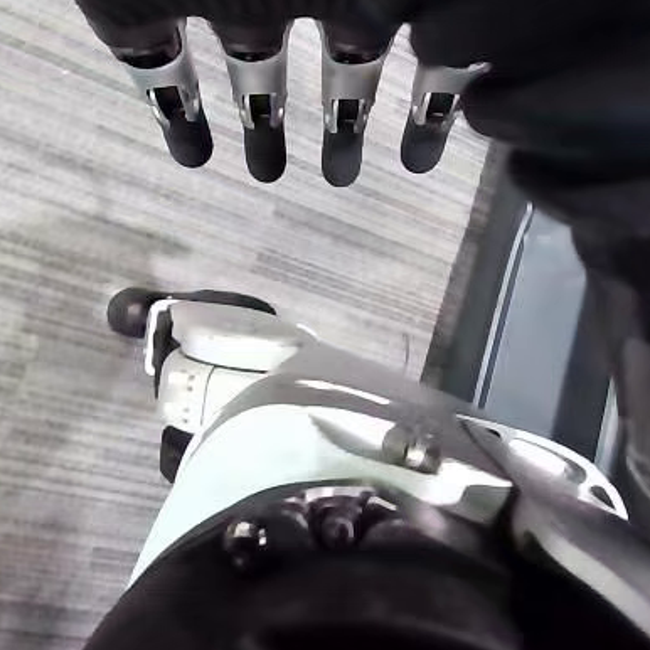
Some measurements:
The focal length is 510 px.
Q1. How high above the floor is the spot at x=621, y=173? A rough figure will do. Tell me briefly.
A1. Measured up from the floor, the spot at x=621, y=173 is at 0.57 metres.

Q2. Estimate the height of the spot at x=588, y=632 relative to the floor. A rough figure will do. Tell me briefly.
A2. Relative to the floor, the height of the spot at x=588, y=632 is 0.55 metres.

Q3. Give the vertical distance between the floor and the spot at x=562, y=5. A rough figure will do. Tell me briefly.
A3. Relative to the floor, the height of the spot at x=562, y=5 is 0.57 metres.

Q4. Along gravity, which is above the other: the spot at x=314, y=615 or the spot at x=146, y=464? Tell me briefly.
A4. Of the spot at x=314, y=615 and the spot at x=146, y=464, the spot at x=314, y=615 is higher.

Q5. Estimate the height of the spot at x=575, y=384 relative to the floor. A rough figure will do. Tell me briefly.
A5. Measured up from the floor, the spot at x=575, y=384 is at 0.15 metres.

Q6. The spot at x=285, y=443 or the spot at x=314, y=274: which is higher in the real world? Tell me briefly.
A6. Of the spot at x=285, y=443 and the spot at x=314, y=274, the spot at x=285, y=443 is higher.

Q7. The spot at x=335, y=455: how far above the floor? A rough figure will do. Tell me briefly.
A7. The spot at x=335, y=455 is 0.50 metres above the floor.

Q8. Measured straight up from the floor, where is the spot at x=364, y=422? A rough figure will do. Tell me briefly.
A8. The spot at x=364, y=422 is 0.50 metres above the floor.

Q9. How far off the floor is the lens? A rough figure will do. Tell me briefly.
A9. The lens's height over the floor is 0.62 metres.

